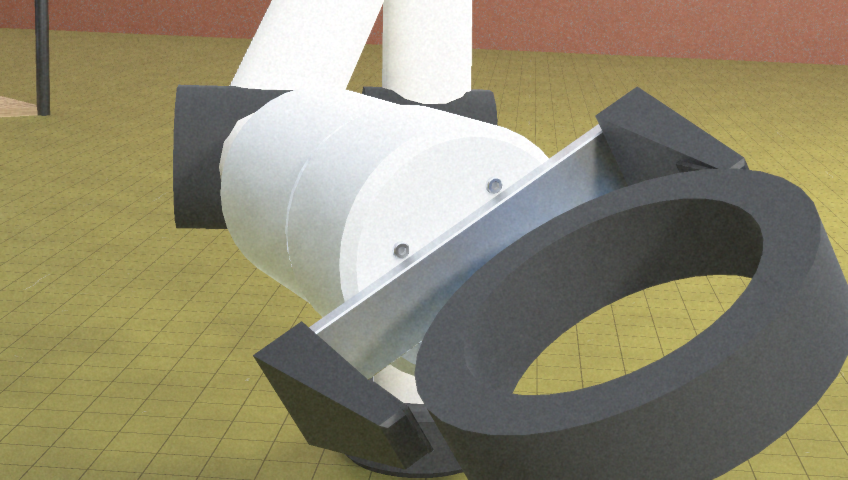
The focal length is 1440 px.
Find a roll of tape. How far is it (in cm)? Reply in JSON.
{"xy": [674, 395], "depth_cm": 29.4}
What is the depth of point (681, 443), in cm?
29.9
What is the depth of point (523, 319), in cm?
37.6
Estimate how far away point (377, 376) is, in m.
0.74
